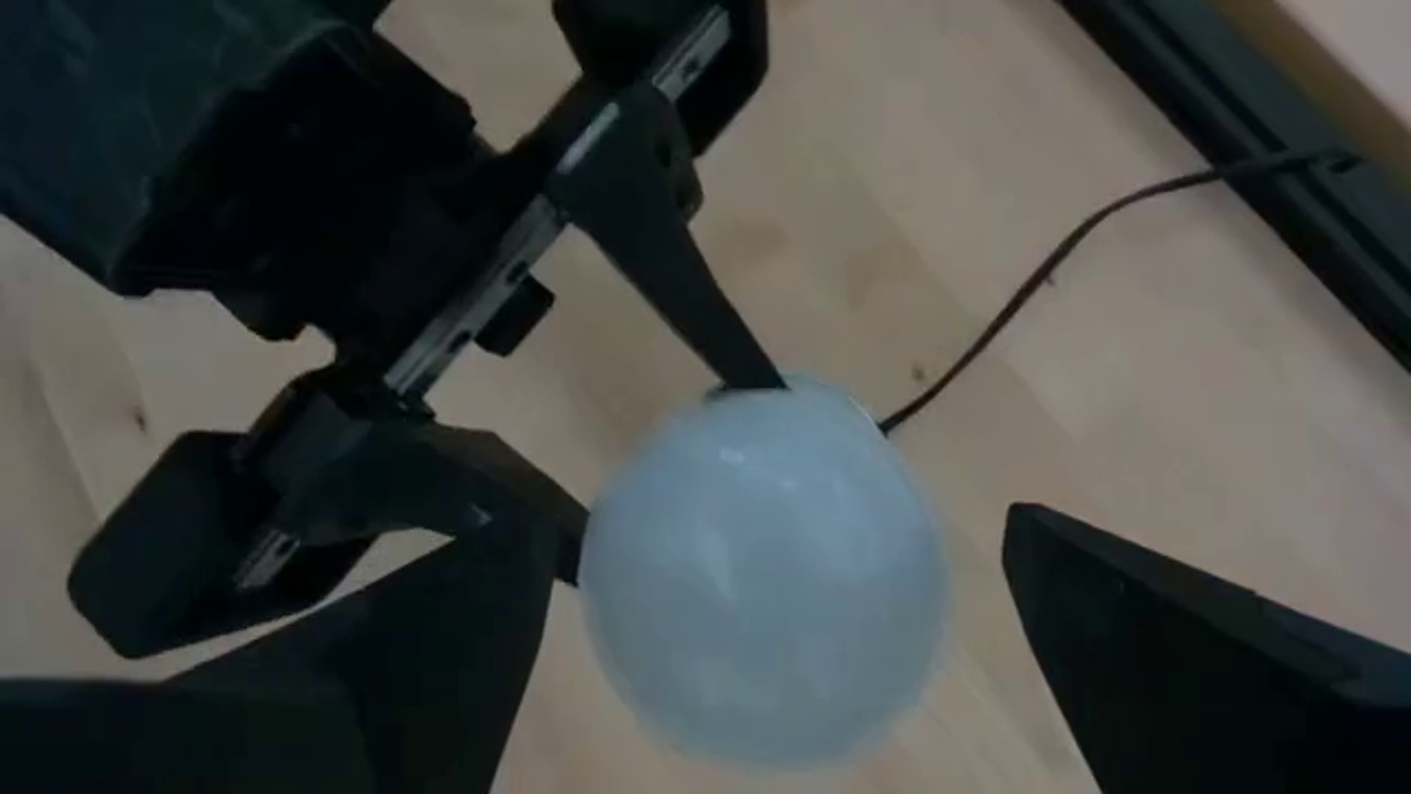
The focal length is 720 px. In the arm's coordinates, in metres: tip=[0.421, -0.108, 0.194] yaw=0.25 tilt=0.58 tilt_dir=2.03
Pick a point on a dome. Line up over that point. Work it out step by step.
Dome: pixel (761, 563)
Going straight down, the gripper lands at: (782, 524)
Gap right in the picture ≈ -0.004 m
Gap up in the picture ≈ -0.006 m
Picture right, in the arm's axes = (cos(yaw), sin(yaw)) = (cos(0.25), sin(0.25)) = (0.969, 0.247)
Picture up, in the arm's axes = (-sin(yaw), cos(yaw)) = (-0.247, 0.969)
Move = gap right × picture right + gap up × picture up = -0.004 × (0.969, 0.247) + (-0.006) × (-0.247, 0.969) = (-0.002, -0.007) m
Target = tip + move = (0.421, -0.108) + (-0.002, -0.007) = (0.419, -0.115) m
Distance to move = √((-0.002)² + (-0.007)²) = 0.007 m
Lined up before the move (within 0.02 m)? 0.007 < 0.02, so yes
